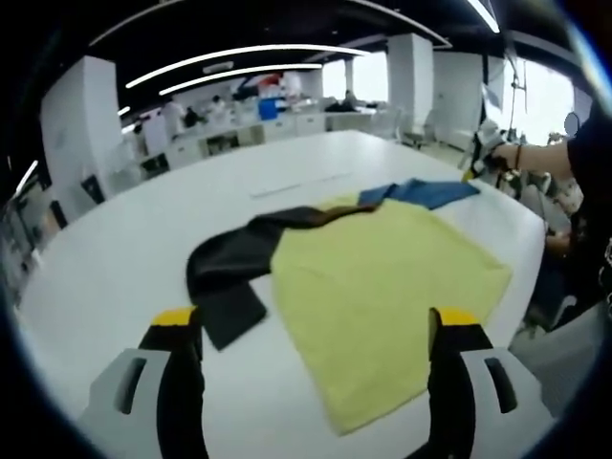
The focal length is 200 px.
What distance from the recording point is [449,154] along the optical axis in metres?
3.31

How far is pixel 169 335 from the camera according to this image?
0.216ft

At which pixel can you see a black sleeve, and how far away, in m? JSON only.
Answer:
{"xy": [225, 273], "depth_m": 0.277}

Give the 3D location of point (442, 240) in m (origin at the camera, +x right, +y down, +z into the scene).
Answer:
(0.237, 0.029, 0.320)

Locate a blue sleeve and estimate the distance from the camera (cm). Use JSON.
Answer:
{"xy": [421, 193], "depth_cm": 45.5}

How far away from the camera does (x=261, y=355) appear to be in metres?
0.19

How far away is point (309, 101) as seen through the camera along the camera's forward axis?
5.00 m

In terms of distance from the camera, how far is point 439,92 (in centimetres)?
330.2

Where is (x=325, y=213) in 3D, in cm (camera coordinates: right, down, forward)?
(2.4, -2.1, 39.3)

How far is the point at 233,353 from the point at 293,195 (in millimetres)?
377

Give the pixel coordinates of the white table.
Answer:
(105,249)

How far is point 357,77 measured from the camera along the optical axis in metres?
4.74

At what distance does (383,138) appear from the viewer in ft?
7.82

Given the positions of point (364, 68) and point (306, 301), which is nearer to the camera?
point (306, 301)

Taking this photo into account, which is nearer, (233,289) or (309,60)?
(233,289)

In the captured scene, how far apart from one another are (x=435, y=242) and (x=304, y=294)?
0.25 metres

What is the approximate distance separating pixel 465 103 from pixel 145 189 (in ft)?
17.08

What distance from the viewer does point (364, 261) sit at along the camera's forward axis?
30.1cm

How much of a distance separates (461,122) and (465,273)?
15.753 feet

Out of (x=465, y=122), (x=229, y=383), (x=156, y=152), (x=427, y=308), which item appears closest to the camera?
(x=229, y=383)

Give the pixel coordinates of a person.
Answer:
(586, 189)
